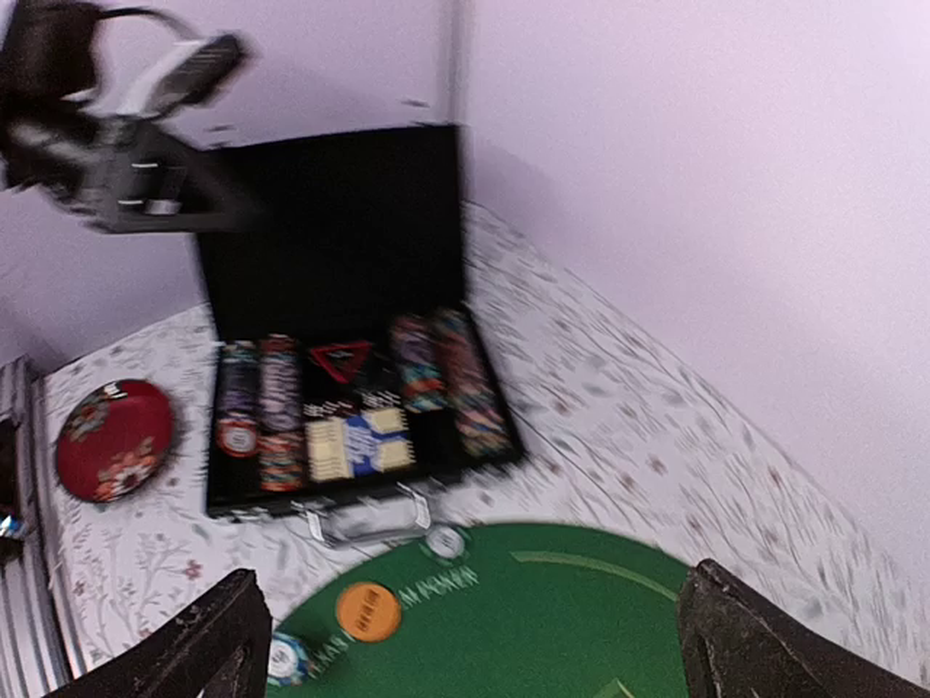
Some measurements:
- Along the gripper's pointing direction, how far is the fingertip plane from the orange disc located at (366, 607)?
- roughly 171 millimetres
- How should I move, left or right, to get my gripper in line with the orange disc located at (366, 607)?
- left
